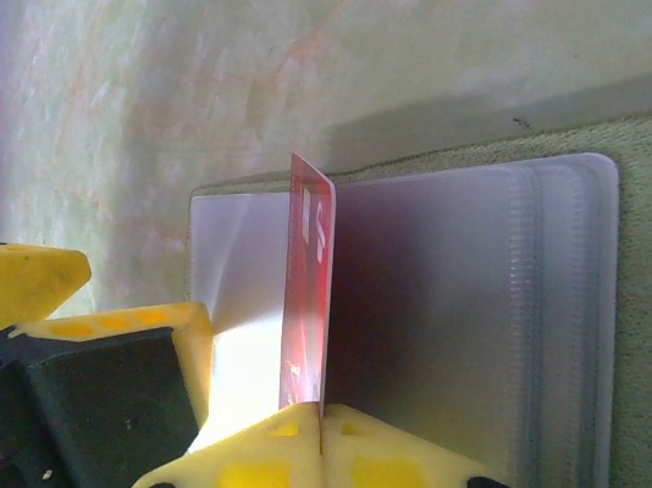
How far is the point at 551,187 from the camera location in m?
0.091

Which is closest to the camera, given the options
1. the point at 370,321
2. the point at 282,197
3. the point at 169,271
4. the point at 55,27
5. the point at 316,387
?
the point at 316,387

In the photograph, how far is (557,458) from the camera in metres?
0.088

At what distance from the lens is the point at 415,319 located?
11.0 centimetres

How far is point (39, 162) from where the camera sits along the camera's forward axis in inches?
14.08

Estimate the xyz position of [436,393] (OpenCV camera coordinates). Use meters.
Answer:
(0.024, 0.033, 0.106)

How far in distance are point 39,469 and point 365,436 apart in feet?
0.271

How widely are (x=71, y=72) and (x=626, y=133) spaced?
32.1cm

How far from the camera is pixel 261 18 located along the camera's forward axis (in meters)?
0.156

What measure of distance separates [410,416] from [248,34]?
13.2 centimetres

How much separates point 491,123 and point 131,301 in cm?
19.3

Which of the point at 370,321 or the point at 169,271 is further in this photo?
the point at 169,271

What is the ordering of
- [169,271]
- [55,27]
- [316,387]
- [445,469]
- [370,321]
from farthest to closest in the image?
1. [55,27]
2. [169,271]
3. [370,321]
4. [316,387]
5. [445,469]

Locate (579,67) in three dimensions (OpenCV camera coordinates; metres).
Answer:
(0.047, -0.032, 0.088)

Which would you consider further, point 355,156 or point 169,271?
point 169,271

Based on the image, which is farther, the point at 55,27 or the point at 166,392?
the point at 55,27

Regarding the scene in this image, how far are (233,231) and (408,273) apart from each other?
0.077 metres

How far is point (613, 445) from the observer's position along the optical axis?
83 millimetres

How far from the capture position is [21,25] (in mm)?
401

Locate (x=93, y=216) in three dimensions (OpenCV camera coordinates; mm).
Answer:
(-135, -16, 270)

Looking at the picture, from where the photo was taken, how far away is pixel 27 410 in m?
0.105

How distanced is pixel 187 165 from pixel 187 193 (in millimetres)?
11

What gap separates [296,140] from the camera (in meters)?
0.144
